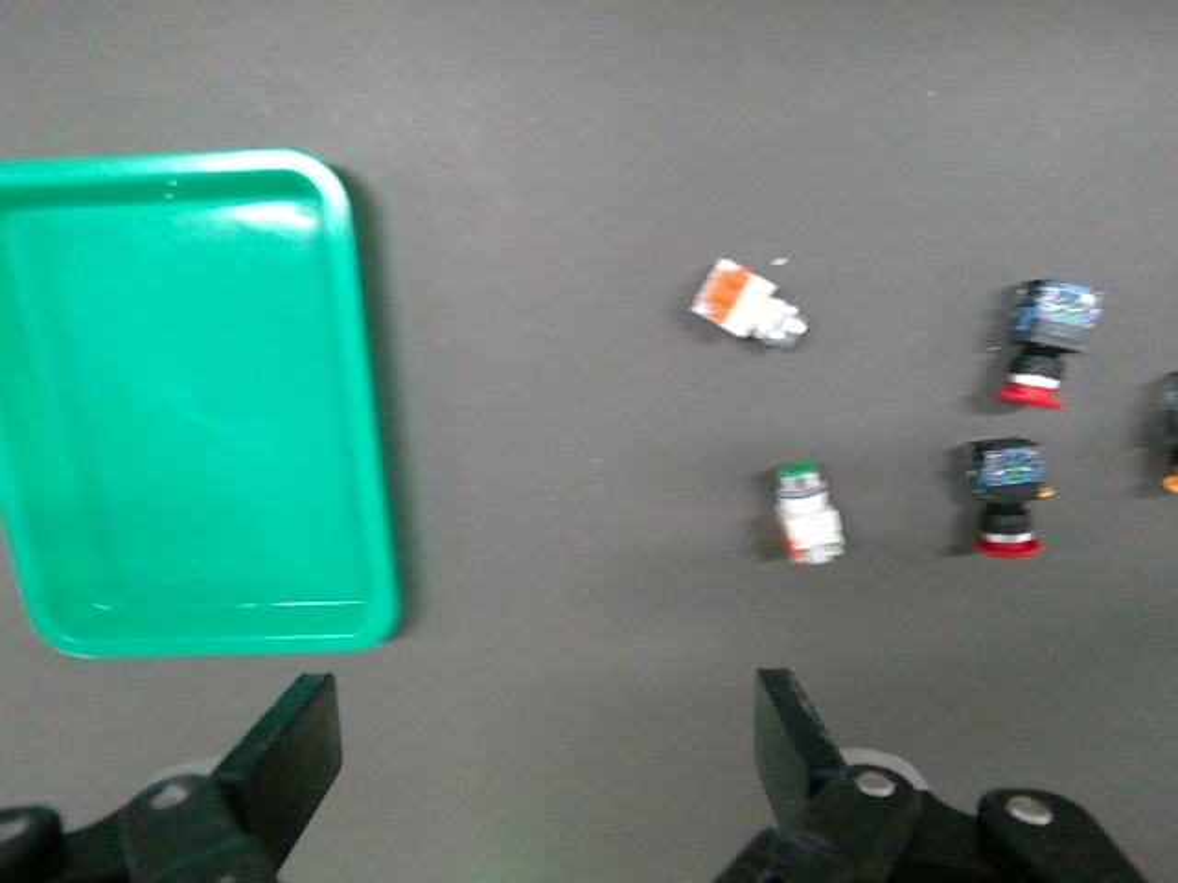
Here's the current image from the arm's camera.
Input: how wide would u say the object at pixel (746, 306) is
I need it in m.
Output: In reality, the object at pixel (746, 306) is 0.040 metres wide.
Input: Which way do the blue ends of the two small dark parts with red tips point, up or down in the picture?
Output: The blue ends point up, towards the top of the picture.
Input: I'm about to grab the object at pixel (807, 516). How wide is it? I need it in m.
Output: A gripper closing on the object at pixel (807, 516) needs an opening of about 0.037 metres.
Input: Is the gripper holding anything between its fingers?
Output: No, it's empty
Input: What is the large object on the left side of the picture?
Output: A green tray
